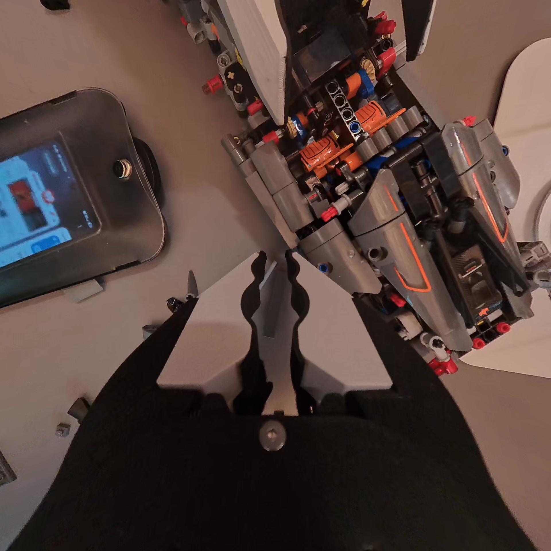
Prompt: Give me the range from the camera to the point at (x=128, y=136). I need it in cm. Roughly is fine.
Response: 14 cm

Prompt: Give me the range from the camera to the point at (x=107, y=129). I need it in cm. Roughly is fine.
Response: 14 cm

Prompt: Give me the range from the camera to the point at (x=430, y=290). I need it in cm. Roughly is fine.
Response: 12 cm

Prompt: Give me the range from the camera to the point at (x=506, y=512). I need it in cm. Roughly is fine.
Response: 4 cm

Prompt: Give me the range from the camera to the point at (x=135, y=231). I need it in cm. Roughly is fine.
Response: 15 cm

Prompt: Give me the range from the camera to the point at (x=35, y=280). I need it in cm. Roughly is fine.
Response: 16 cm

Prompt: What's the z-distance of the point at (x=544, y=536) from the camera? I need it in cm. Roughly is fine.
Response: 19 cm

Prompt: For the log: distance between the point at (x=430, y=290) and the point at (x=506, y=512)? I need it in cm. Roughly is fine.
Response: 9 cm

